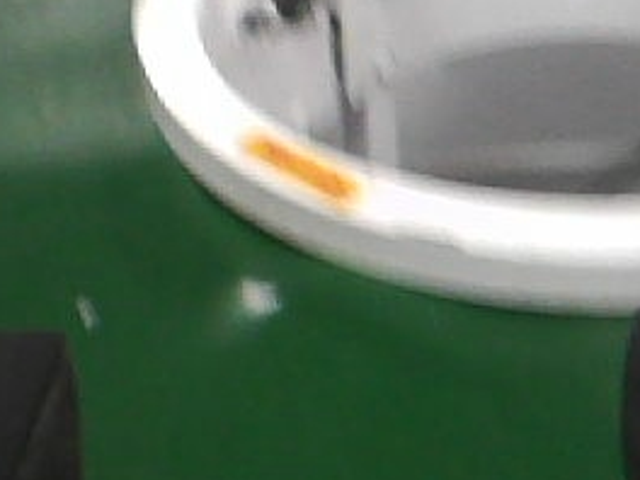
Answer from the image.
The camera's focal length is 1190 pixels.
[request] Find the depth of point (54, 219).
[reply] 66.1 centimetres
[request] What is the direct line distance between point (551, 403) and point (558, 8)?
[reply] 62.0 centimetres
[request] Which of these two is further from the camera: point (551, 403), point (224, 258)?
[reply] point (224, 258)
